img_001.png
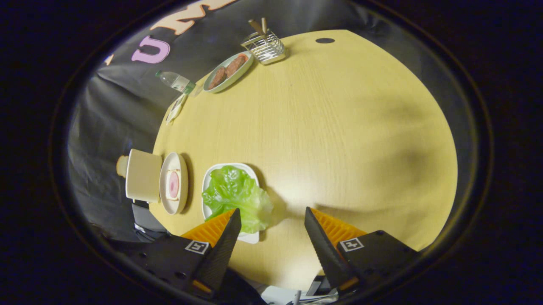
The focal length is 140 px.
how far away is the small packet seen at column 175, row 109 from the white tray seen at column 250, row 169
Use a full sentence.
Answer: Going straight from the white tray seen at column 250, row 169 to the small packet seen at column 175, row 109 covers 0.630 m.
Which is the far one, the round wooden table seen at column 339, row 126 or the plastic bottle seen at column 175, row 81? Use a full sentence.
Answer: In this photo, of the round wooden table seen at column 339, row 126 and the plastic bottle seen at column 175, row 81, the more distant one is the plastic bottle.
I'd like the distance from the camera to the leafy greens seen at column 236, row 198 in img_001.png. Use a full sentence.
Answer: The leafy greens seen at column 236, row 198 in img_001.png sits 0.196 m from the camera.
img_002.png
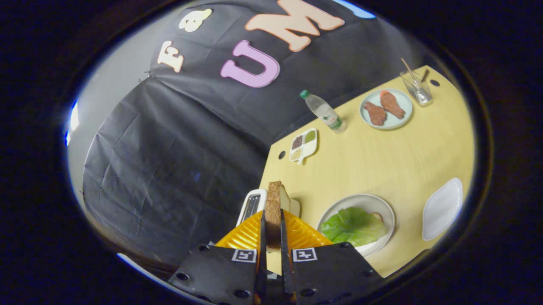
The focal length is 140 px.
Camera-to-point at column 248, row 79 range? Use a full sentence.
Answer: In this image, the depth of the point at column 248, row 79 is roughly 0.651 m.
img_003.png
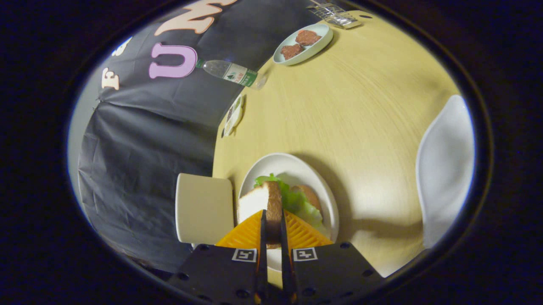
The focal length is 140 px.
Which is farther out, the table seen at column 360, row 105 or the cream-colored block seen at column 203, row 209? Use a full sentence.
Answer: Comparing the table seen at column 360, row 105 with the cream-colored block seen at column 203, row 209, the object at greater depth is the cream-colored block.
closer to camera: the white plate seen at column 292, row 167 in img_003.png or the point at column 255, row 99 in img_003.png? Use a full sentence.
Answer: Of the white plate seen at column 292, row 167 in img_003.png and the point at column 255, row 99 in img_003.png, nearest the camera position is the white plate seen at column 292, row 167 in img_003.png.
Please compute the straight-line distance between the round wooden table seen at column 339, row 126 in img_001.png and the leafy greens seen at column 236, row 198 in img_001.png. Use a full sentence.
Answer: Taking depth into account, the round wooden table seen at column 339, row 126 in img_001.png and the leafy greens seen at column 236, row 198 in img_001.png are 0.197 m apart.
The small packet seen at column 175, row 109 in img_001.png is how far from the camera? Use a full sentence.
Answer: The depth of the small packet seen at column 175, row 109 in img_001.png is 0.525 m.
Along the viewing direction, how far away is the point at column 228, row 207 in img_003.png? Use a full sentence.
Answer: The point at column 228, row 207 in img_003.png appears at a camera distance of 0.339 m.
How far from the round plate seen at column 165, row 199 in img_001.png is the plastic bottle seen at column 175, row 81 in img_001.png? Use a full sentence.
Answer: Going straight from the plastic bottle seen at column 175, row 81 in img_001.png to the round plate seen at column 165, row 199 in img_001.png covers 0.505 m.
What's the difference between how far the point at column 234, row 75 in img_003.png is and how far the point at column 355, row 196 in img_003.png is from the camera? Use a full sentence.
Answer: Along the viewing axis, the point at column 234, row 75 in img_003.png lies beyond the point at column 355, row 196 in img_003.png by 0.199 m.
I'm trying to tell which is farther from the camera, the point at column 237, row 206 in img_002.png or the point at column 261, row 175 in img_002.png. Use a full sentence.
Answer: Of the pair the point at column 237, row 206 in img_002.png and the point at column 261, row 175 in img_002.png, the one farther out is the point at column 261, row 175 in img_002.png.
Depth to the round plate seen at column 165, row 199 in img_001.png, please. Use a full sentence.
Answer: The distance between the lens and the round plate seen at column 165, row 199 in img_001.png is 0.362 m.
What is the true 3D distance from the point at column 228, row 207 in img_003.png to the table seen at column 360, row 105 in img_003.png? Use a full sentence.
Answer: A string stretched from the point at column 228, row 207 in img_003.png to the table seen at column 360, row 105 in img_003.png would measure 0.379 m.
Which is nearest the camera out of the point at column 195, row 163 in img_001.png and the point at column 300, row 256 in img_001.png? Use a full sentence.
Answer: In the comparison between the point at column 195, row 163 in img_001.png and the point at column 300, row 256 in img_001.png, the closer to the camera is the point at column 300, row 256 in img_001.png.
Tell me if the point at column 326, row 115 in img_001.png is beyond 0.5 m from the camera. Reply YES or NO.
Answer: NO
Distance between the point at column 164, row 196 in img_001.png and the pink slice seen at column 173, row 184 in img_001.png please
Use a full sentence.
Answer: The segment joining the point at column 164, row 196 in img_001.png and the pink slice seen at column 173, row 184 in img_001.png has a length of 0.108 m.
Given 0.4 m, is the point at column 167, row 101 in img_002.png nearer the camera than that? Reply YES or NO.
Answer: NO
